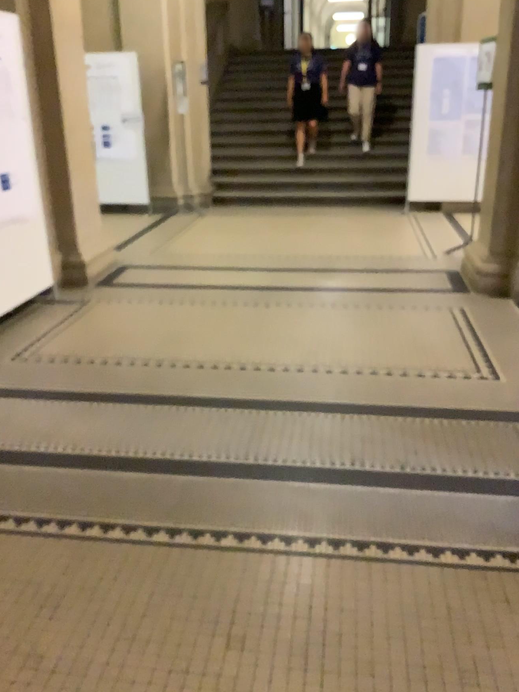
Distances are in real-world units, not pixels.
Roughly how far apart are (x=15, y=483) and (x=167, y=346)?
1.50 m

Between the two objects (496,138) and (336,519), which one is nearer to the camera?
(336,519)

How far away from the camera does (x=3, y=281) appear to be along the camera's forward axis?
13.3ft

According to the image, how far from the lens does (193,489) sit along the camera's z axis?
8.12ft

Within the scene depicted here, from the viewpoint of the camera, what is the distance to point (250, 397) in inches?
127

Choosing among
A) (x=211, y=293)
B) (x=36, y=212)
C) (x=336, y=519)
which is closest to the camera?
(x=336, y=519)

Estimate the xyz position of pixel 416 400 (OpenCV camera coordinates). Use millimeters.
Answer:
(773, 266, 3170)

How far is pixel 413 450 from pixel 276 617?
3.62 feet

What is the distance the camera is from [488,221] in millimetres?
4771

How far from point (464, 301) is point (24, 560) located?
3.51 meters

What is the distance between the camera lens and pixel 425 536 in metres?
2.19

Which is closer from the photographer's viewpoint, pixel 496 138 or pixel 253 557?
pixel 253 557

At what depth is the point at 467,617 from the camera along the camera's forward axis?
6.11 feet

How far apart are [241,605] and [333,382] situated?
64.3 inches

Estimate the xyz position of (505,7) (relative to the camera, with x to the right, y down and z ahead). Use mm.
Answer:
(1665, -2286, 4290)

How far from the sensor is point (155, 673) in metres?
1.70

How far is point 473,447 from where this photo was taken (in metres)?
2.75

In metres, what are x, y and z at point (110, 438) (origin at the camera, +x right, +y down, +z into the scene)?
(-0.66, 0.41, 2.87)

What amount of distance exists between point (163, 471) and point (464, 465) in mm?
1213

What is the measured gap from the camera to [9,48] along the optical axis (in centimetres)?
399

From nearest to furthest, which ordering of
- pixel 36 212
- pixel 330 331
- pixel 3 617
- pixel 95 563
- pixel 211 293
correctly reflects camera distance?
pixel 3 617
pixel 95 563
pixel 330 331
pixel 36 212
pixel 211 293

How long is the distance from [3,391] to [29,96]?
213 cm

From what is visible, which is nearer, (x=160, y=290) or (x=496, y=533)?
(x=496, y=533)
